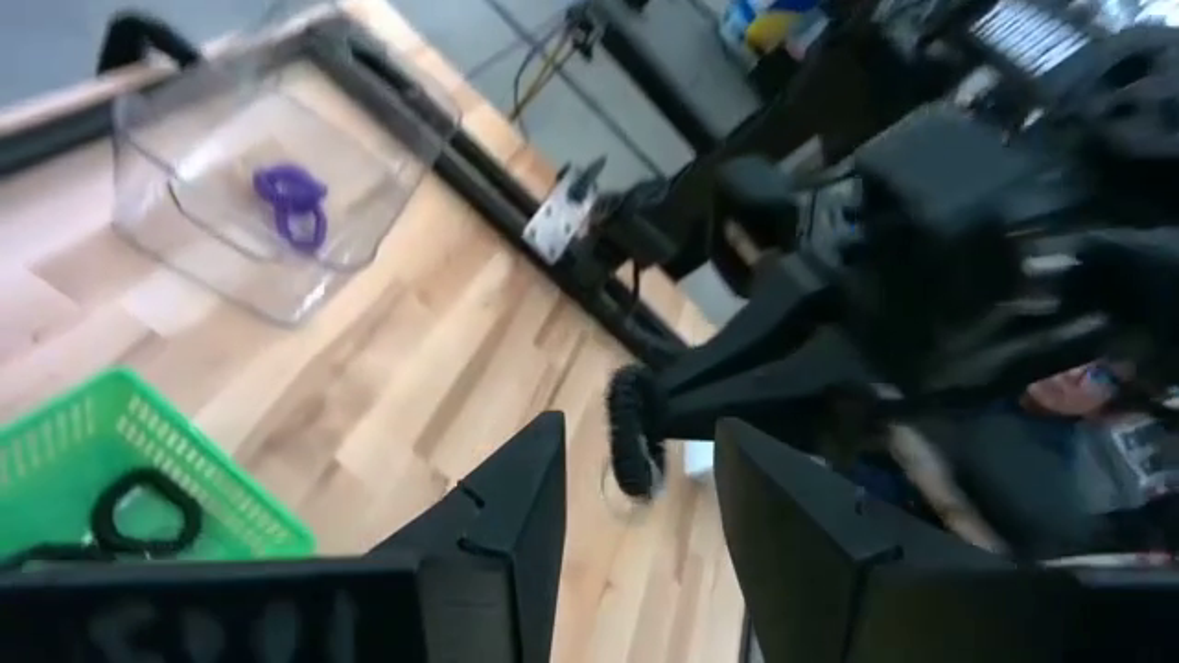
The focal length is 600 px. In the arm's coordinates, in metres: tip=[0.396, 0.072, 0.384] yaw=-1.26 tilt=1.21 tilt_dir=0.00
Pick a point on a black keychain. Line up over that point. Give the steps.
Black keychain: at (632, 433)
Going straight down, the gripper lands: below the picture
Offset right in the picture ~ 0.043 m
Offset up in the picture ~ 0.047 m
Picture right, in the arm's axes = (cos(yaw), sin(yaw)) = (cos(-1.26), sin(-1.26)) = (0.306, -0.952)
Picture up, in the arm's axes = (-sin(yaw), cos(yaw)) = (0.952, 0.306)
Move = offset right * picture right + offset up * picture up = 0.043 * (0.306, -0.952) + 0.047 * (0.952, 0.306) = (0.058, -0.027) m
New position = tip + move = (0.396, 0.072) + (0.058, -0.027) = (0.454, 0.045) m
Distance to move = sqrt(0.058**2 + (-0.027)**2) = 0.064 m
Lined up before the move (within 0.02 m)? 0.064 >= 0.02, so no
